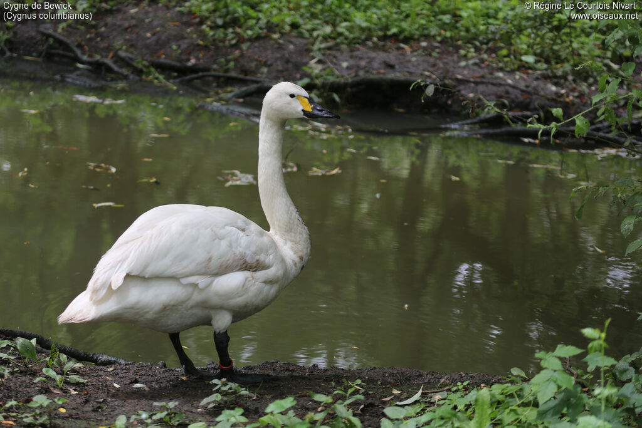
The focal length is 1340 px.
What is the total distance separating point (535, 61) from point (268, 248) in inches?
711

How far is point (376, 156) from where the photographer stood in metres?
17.5

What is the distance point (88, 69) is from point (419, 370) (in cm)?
1952

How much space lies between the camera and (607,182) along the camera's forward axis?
1598cm

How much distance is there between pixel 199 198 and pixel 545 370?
8.75 metres

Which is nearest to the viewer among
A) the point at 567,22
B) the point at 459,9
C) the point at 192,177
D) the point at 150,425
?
the point at 150,425

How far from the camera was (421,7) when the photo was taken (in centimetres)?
2762

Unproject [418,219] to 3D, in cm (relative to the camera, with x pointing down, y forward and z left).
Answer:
(5, 1302, -95)

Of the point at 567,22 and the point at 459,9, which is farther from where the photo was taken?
the point at 459,9

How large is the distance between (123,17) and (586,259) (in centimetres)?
1837

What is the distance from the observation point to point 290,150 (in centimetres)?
1619

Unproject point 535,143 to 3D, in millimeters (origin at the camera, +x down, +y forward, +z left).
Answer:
(-1070, 20422, -3272)

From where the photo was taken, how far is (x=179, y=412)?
5.81 m

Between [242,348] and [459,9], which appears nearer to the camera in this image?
[242,348]

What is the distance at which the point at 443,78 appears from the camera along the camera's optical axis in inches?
872

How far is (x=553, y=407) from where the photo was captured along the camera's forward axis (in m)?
4.33

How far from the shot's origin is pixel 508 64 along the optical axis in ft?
78.1

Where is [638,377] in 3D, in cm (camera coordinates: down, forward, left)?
(64, 523, -124)

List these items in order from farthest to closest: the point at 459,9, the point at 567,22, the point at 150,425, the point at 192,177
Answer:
the point at 459,9 > the point at 192,177 > the point at 567,22 > the point at 150,425

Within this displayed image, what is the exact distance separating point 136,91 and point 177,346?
1684 cm

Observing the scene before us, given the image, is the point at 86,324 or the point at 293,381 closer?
the point at 293,381

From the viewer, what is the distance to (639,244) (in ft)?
20.5

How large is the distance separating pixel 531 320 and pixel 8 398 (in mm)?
4561
